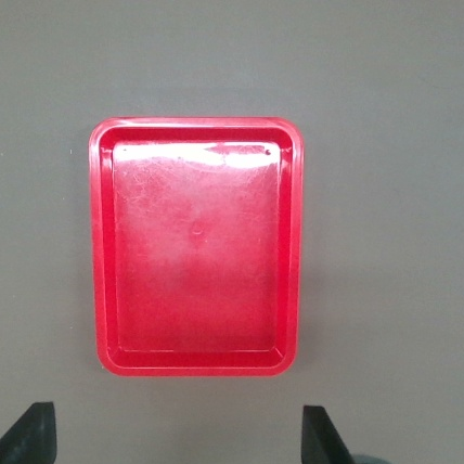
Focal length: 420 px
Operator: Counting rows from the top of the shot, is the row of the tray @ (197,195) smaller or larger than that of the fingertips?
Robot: smaller
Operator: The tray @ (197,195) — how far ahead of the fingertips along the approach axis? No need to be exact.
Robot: ~0.41m
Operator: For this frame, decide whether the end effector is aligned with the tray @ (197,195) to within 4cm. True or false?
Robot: false
